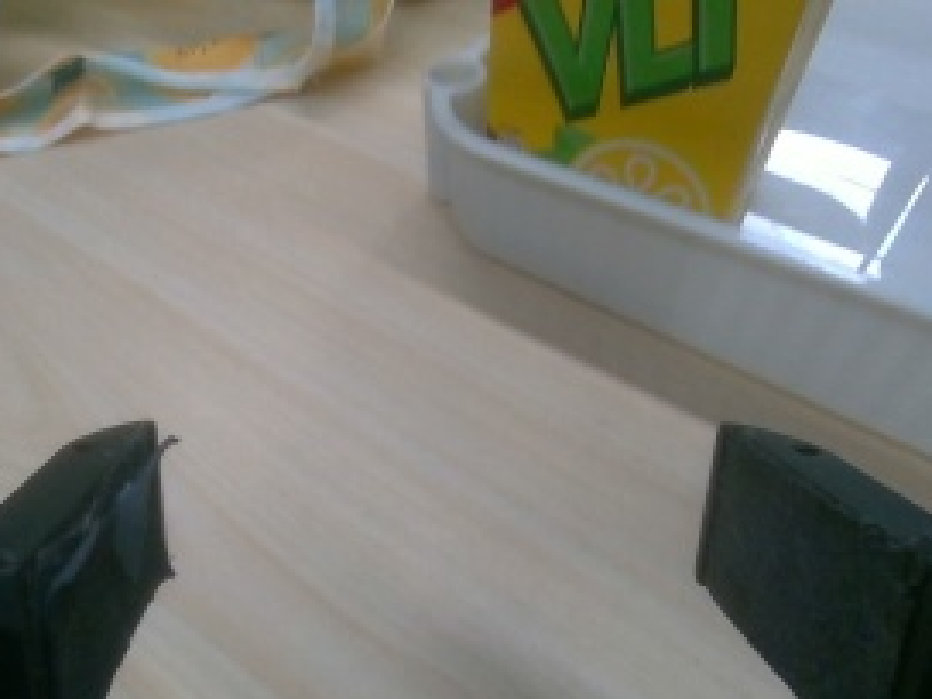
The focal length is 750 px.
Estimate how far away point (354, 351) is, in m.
0.190
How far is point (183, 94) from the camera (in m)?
0.259
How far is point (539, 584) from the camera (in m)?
0.151
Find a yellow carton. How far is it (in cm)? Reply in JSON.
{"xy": [639, 87], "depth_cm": 16.2}
